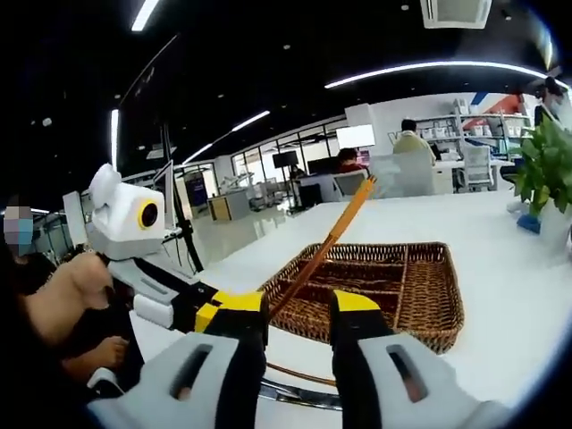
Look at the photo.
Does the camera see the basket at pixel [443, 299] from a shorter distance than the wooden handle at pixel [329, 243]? no
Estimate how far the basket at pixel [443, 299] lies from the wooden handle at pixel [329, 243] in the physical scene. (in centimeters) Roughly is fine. roughly 27 cm
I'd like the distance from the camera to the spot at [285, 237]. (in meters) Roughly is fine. roughly 0.75 m
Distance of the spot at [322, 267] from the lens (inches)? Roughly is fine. roughly 16 in
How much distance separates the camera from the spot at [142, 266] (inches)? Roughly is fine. roughly 5 in
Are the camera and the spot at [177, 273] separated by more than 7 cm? yes
